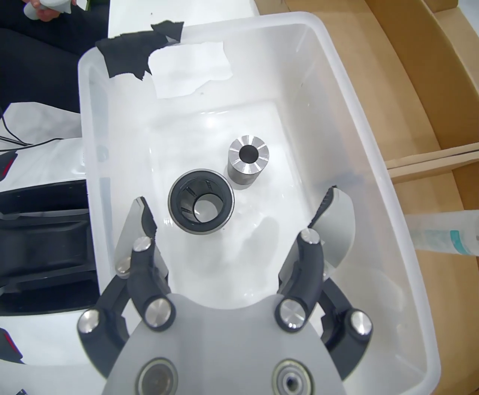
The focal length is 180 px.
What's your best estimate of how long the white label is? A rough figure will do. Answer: It's about 69 mm long.
